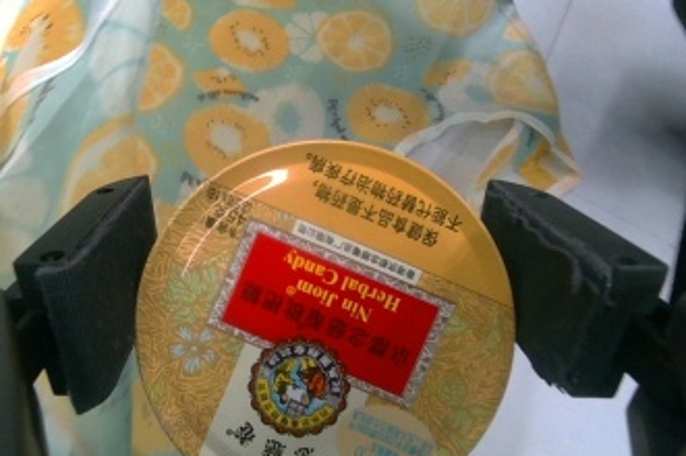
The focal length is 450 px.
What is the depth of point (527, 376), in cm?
21.4
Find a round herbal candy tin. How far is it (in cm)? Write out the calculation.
Location: (326, 316)
Edges: (137, 318), (512, 318)
Size in pixels = 512 - 137 = 375 px
Actual size ≈ 6.3 cm
Depth = focal length * actual size / size in pixels = 450 * 6.3 / 375 = 7.6 cm
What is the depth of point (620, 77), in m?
0.301
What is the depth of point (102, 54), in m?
0.253
